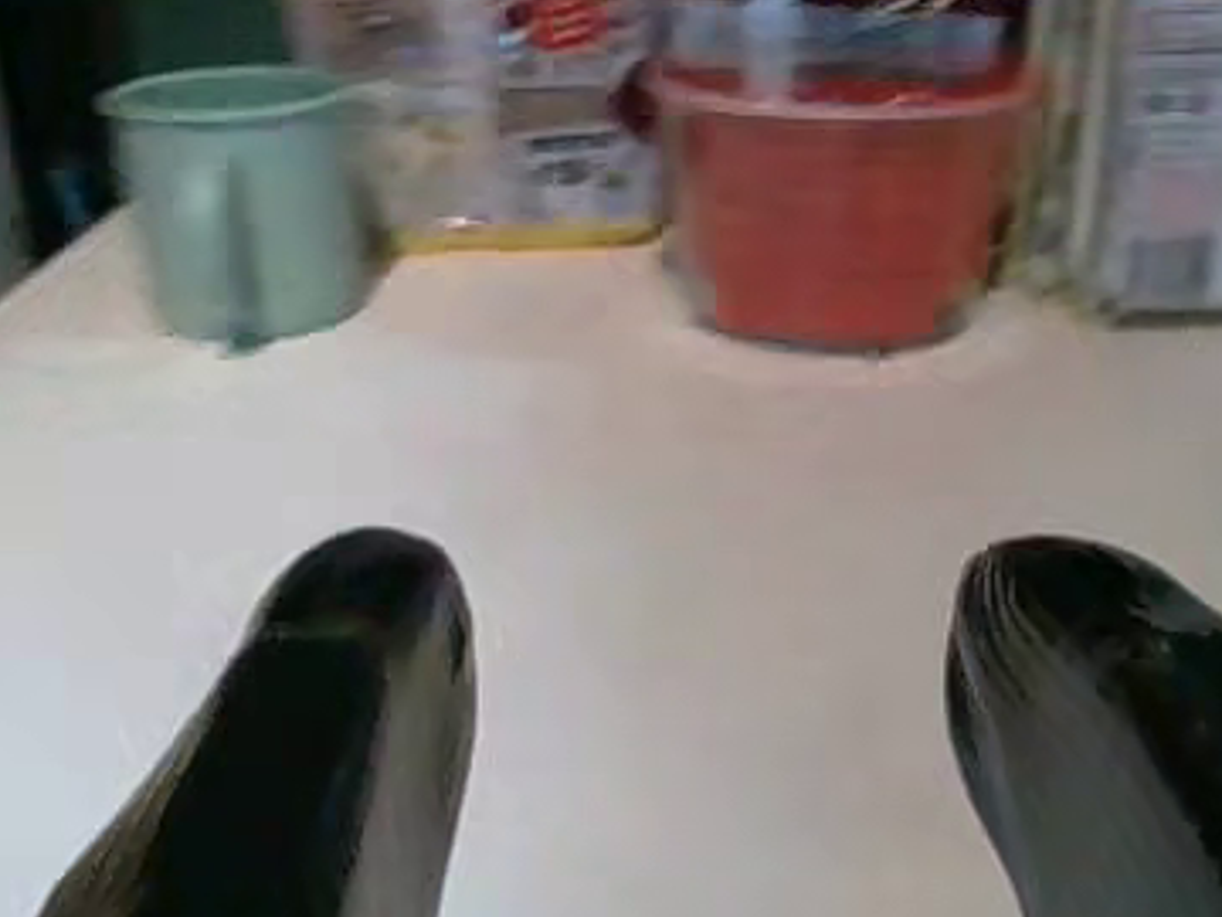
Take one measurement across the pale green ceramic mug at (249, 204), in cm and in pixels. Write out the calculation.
Physical size: about 7.6 cm
Endpoints: (135, 210), (362, 199)
Size in the image = sqrt((362 - 135)^2 + (210 - 199)^2) = 227 px
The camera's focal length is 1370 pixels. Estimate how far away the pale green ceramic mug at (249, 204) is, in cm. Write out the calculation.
Distance from the camera = focal length * physical size / size in the image = 1370 * 7.6 / 227 = 45.9 cm
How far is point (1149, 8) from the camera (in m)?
0.419
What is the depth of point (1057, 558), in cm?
9.1
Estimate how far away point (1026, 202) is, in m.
0.492
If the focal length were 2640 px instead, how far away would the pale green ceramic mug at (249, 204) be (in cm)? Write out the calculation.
Distance from the camera = focal length * physical size / size in the image = 2640 * 7.6 / 227 = 88.4 cm
